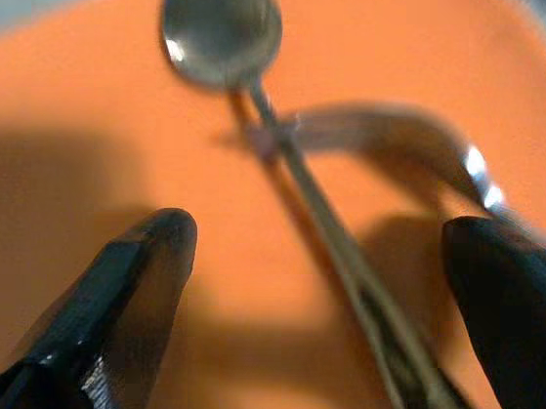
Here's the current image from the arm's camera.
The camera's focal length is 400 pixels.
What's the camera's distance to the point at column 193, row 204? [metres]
0.113 m

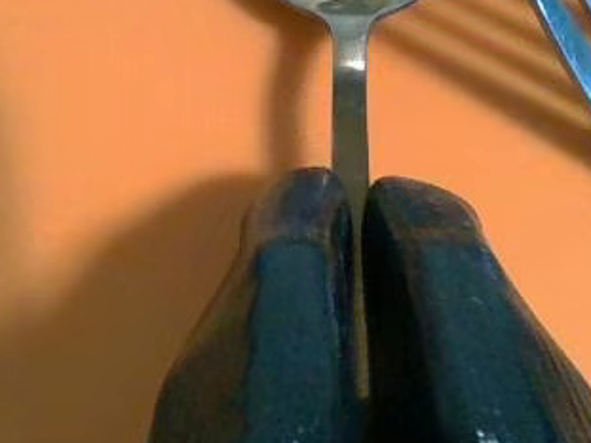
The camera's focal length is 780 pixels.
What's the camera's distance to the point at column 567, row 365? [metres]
0.069 m

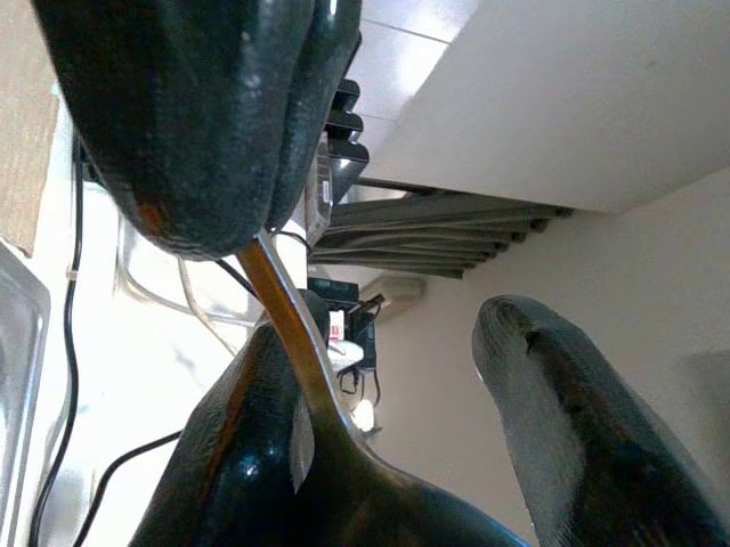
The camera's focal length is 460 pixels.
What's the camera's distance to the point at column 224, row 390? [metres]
0.066 m

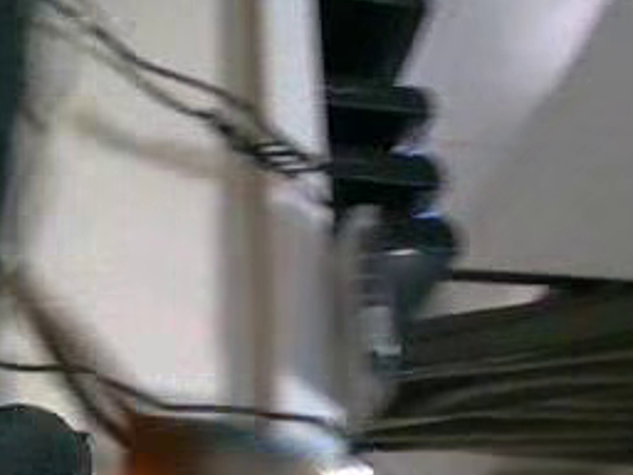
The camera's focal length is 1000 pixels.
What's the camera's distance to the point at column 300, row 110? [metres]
0.688 m

